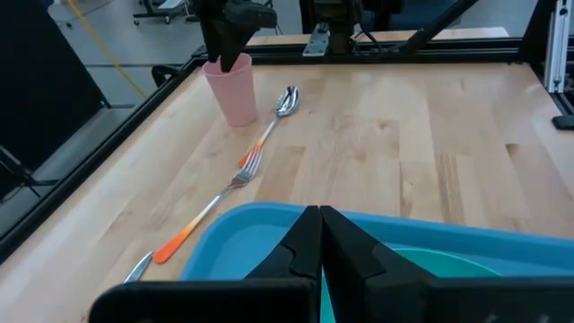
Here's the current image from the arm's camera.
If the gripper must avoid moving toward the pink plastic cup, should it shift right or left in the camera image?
Right.
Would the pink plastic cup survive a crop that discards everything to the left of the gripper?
No.
